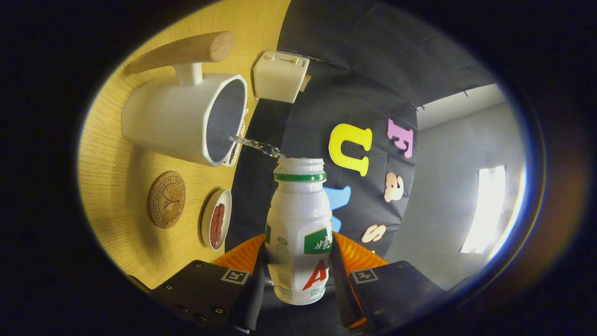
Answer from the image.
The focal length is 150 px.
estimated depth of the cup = 6.3 cm
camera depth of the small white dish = 33.1 cm
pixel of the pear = not in frame
